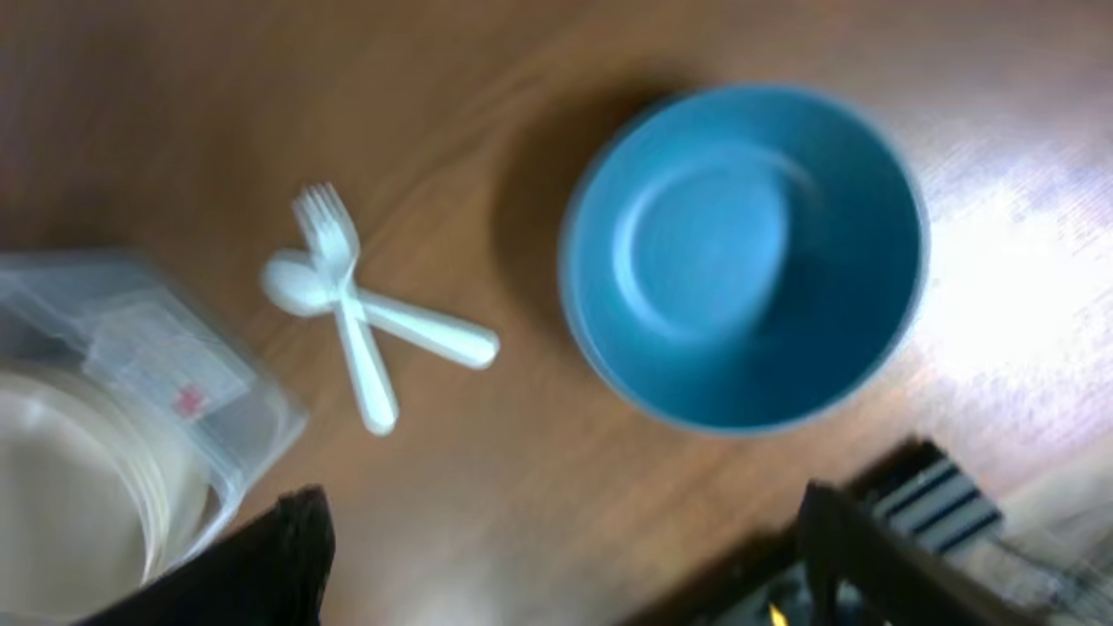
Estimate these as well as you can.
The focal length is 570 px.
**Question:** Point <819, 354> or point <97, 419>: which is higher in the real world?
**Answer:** Point <97, 419>.

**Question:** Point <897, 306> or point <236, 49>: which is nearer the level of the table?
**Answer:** Point <236, 49>.

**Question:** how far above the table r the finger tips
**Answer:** Roughly 10.1in.

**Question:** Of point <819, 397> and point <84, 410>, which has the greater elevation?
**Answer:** Point <84, 410>.

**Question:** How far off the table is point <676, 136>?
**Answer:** Roughly 0.7in.

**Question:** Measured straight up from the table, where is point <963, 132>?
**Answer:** Roughly 0.0in.

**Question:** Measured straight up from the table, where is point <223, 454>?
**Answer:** Roughly 3.5in.

